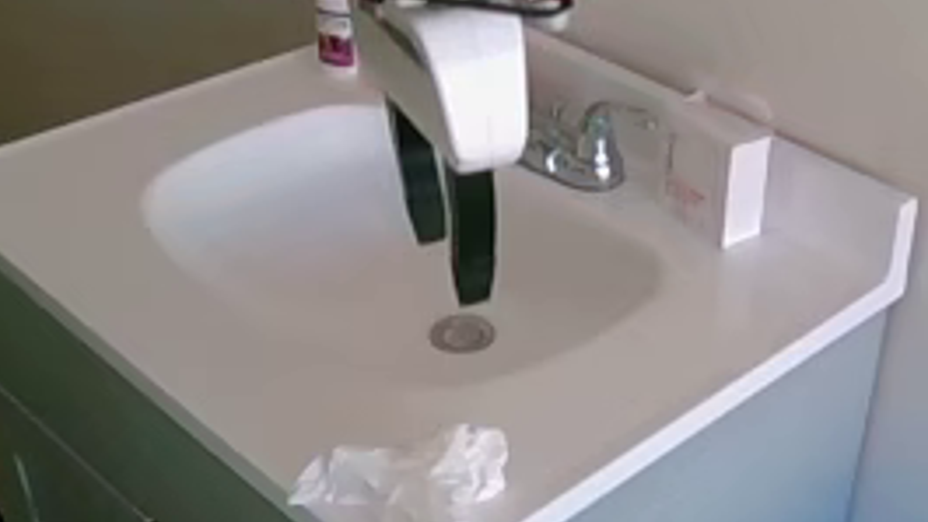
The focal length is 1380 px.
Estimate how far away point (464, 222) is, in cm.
71.5
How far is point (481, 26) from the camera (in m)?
0.634
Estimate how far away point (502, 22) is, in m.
0.637
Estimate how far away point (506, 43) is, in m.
0.639
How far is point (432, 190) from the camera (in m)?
0.806
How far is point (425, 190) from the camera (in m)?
0.804
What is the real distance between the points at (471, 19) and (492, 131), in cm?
5.2
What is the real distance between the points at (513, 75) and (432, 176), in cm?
17.0
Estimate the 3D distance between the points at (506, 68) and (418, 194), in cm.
17.8
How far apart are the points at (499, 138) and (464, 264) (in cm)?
9.9
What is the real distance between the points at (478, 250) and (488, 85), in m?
0.114
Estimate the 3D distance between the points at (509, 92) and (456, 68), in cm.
2.8
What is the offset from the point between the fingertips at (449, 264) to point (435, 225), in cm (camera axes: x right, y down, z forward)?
-1.2, -2.4, 3.1
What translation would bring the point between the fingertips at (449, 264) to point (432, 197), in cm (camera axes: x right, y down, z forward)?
-1.3, -4.0, 2.2
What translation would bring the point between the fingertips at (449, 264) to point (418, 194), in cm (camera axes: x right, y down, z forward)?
-2.0, -4.2, 1.7
